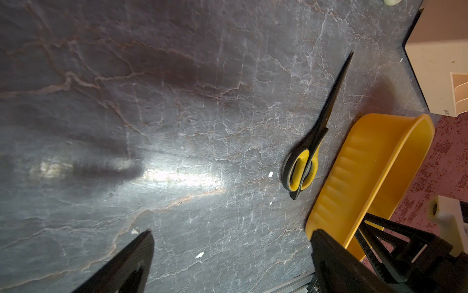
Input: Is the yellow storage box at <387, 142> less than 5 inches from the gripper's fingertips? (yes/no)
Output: No.
